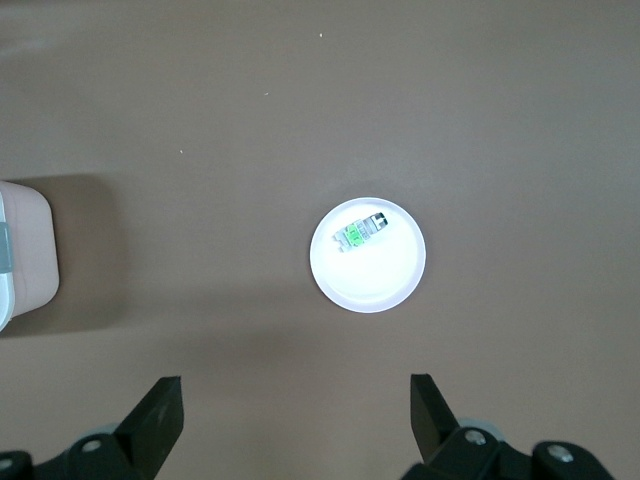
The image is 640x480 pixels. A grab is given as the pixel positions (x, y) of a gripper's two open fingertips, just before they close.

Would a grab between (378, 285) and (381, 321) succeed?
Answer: Yes

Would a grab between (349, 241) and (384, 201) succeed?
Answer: No

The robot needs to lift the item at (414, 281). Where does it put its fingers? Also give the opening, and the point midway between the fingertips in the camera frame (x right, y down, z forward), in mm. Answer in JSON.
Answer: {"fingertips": [[362, 249], [368, 194]], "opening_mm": 89, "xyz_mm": [70, -31, 624]}

